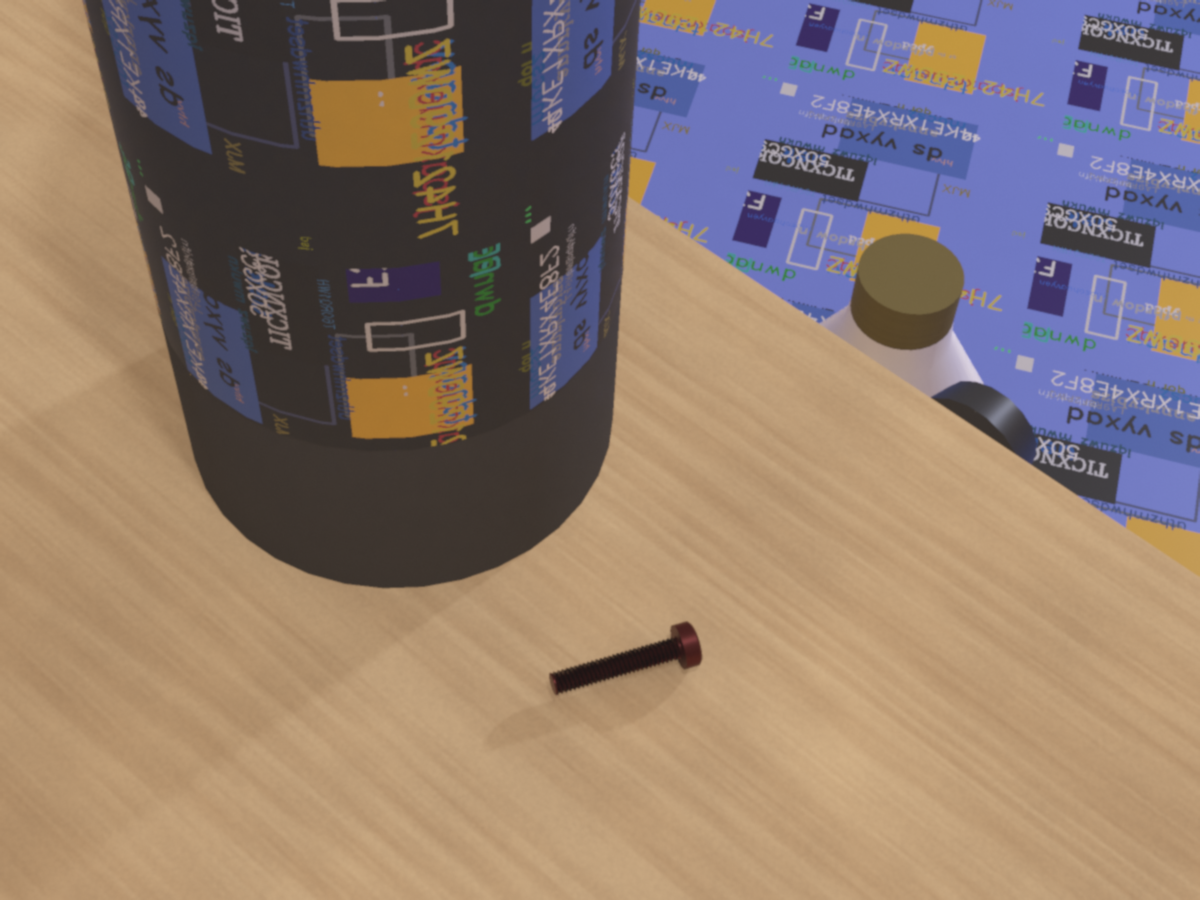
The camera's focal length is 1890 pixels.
What's the depth of the bolt at pixel <633, 660> in this frame?
308 mm.
The spot at pixel <921, 5> is how far from the camera?
The spot at pixel <921, 5> sits about 1063 mm away.
Is the spot at pixel <150, 325> farther from the camera than the spot at pixel <214, 436>, or is it the other way around?
The farther one is the spot at pixel <150, 325>.
Tell me the distance from the camera to the spot at pixel <617, 285>.
301 mm or so.
Give me the range from the camera to the spot at pixel <157, 539>.
Maybe 324 mm.
I want to know how far the spot at pixel <513, 546> is from the camera.
The camera is 321 mm from the spot at pixel <513, 546>.
Guess how far the spot at pixel <550, 530> is from the lens.
Depth: 326 mm.
